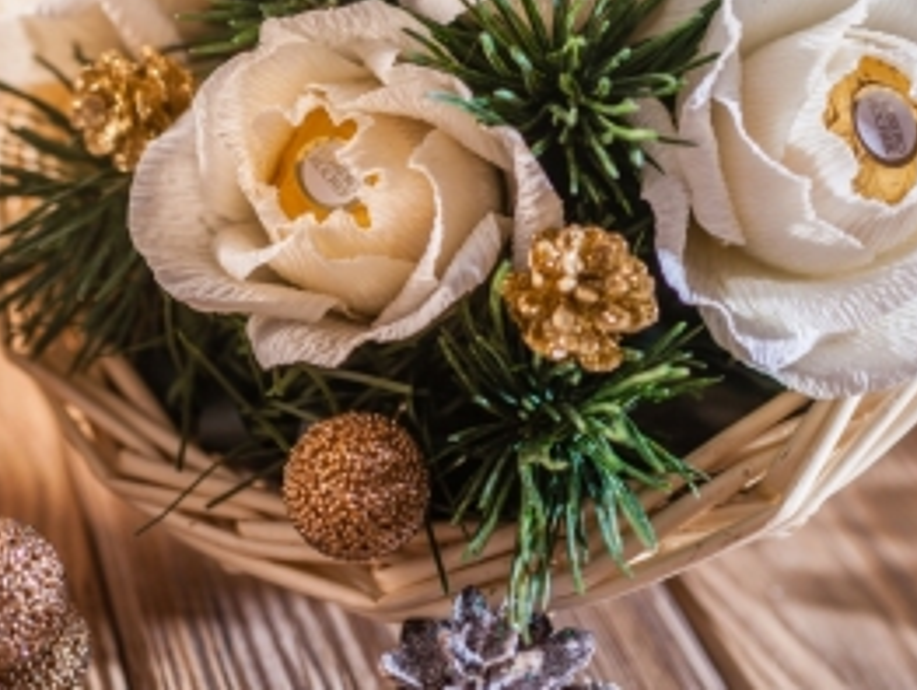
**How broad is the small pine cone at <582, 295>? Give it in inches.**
0.9 in

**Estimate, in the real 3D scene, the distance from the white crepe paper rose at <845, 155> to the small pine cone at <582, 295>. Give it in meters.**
0.045 m

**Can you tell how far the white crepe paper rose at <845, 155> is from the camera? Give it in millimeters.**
400 mm

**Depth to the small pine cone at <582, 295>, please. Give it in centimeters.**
39.8 cm

